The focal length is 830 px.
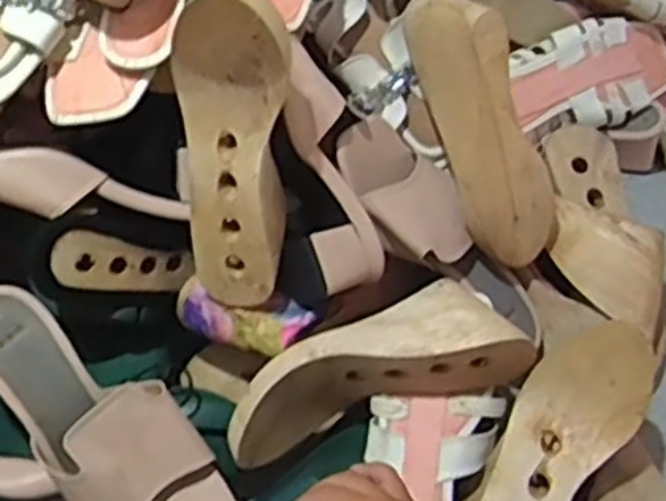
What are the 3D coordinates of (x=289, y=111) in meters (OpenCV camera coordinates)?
(-0.032, -0.100, 0.603)

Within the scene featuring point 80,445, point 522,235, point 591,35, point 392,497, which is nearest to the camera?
point 392,497

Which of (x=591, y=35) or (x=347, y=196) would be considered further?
(x=591, y=35)

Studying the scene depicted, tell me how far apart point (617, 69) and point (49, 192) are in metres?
0.512

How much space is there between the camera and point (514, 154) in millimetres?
637

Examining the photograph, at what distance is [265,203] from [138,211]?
100mm

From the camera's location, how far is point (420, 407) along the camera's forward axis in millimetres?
623

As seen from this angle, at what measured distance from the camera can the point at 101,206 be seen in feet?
2.021

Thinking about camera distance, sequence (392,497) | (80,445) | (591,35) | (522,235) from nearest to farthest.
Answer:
(392,497)
(80,445)
(522,235)
(591,35)

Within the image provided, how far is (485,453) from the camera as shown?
2.029 ft

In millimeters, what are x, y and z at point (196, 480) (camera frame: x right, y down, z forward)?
(-100, 169, 623)

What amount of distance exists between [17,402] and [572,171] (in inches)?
19.46

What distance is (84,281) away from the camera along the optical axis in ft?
1.954

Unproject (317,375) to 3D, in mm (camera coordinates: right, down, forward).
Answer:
(-12, 92, 615)

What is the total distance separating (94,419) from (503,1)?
1.607ft

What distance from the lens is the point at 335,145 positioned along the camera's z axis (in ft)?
2.096

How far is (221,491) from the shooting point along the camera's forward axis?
2.062 ft

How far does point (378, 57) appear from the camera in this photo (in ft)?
2.253

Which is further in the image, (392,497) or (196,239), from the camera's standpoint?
(196,239)

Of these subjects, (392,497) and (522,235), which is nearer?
(392,497)

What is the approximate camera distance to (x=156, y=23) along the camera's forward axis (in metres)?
0.594

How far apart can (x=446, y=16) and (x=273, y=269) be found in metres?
0.228

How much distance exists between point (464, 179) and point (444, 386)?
157mm
